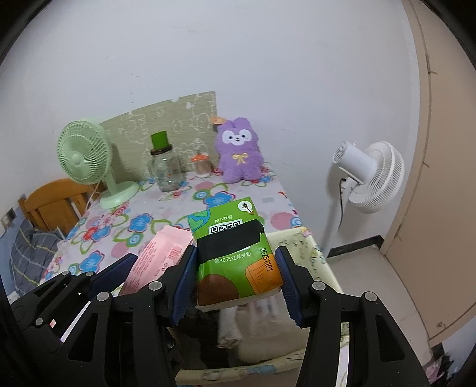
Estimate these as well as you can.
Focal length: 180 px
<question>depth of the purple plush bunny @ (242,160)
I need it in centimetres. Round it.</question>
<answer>That's 52 centimetres.</answer>
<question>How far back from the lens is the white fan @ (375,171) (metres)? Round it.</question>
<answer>The depth is 0.49 metres.</answer>
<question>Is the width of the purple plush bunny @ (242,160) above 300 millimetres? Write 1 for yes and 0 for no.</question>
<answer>0</answer>
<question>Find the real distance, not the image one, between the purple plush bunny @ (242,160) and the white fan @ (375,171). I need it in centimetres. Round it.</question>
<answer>Just about 47 centimetres.</answer>
